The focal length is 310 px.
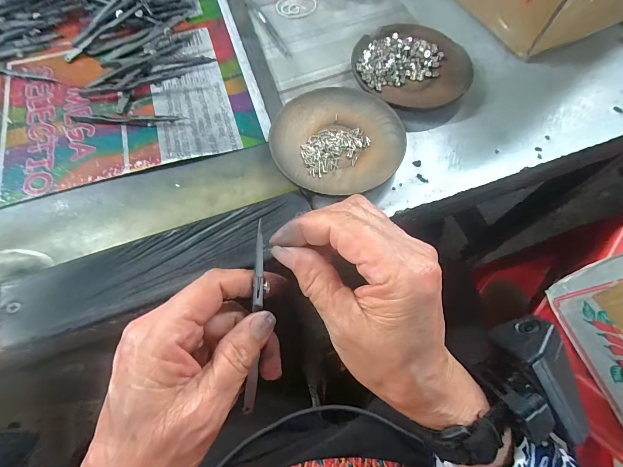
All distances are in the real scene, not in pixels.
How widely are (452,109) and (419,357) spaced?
256 millimetres

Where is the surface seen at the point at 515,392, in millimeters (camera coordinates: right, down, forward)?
(108, 84, 165)

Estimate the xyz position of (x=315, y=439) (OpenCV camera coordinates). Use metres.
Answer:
(0.004, 0.215, 0.324)

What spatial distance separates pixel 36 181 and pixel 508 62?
46.8cm

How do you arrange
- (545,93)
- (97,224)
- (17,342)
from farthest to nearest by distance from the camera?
(545,93) > (97,224) > (17,342)

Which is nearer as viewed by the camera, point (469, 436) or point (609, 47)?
point (469, 436)

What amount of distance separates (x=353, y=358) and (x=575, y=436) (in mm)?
134

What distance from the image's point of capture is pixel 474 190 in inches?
10.68

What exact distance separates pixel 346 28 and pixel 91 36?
271 mm

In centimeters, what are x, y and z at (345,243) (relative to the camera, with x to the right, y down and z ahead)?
(1.6, 0.5, 14.4)

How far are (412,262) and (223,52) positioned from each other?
0.314m

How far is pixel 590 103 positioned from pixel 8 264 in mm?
534

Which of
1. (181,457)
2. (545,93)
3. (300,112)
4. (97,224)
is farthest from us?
(545,93)

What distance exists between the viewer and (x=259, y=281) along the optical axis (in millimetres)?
171

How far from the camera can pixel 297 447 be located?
318 millimetres

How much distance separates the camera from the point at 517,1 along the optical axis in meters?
0.306

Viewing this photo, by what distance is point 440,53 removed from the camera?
317mm

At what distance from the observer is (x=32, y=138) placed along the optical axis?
283 mm

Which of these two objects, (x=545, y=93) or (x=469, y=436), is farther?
(x=545, y=93)

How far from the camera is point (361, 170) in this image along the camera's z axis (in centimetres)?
26.4

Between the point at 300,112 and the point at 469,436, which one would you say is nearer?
the point at 469,436

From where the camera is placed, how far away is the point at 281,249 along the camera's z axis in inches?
6.43

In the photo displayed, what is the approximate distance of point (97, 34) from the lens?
0.324 m
